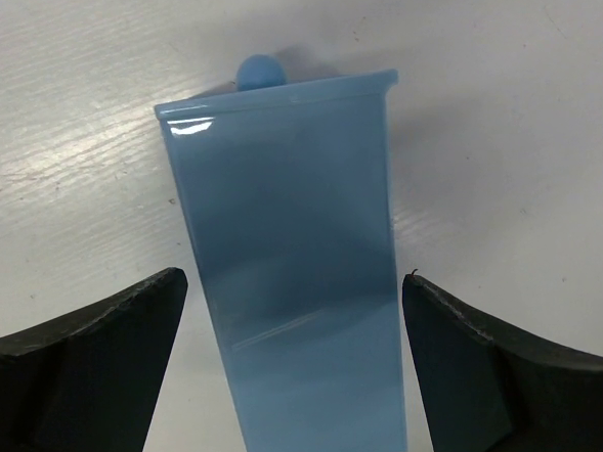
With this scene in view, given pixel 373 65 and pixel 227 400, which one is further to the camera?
pixel 227 400

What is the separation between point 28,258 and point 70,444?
15.1 cm

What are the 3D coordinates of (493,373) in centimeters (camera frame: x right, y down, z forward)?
(3.6, 2.8, 7.4)

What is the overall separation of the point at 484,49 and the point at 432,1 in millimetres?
37

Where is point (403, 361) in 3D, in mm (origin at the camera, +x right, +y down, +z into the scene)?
(66, 88, 257)

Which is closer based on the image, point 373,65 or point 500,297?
point 373,65

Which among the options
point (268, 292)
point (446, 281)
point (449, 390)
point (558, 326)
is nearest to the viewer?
point (449, 390)

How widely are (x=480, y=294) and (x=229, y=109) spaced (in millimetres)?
201

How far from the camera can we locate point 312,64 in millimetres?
194

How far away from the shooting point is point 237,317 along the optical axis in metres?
0.148

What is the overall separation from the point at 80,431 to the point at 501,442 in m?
0.085

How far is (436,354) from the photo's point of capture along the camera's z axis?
107 millimetres

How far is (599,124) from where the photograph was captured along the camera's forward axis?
0.228 meters

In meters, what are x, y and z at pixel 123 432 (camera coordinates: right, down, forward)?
(-0.046, 0.054, 0.103)

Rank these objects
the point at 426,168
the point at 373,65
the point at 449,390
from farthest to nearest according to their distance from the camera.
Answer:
the point at 426,168
the point at 373,65
the point at 449,390

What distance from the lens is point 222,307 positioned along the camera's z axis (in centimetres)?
14.6

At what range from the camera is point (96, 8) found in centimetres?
17.3

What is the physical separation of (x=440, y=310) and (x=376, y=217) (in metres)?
0.049

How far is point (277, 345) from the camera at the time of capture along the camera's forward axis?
6.06 inches

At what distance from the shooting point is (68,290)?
208 mm

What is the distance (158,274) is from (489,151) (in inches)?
7.26

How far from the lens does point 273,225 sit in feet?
0.457

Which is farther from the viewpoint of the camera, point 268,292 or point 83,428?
point 268,292
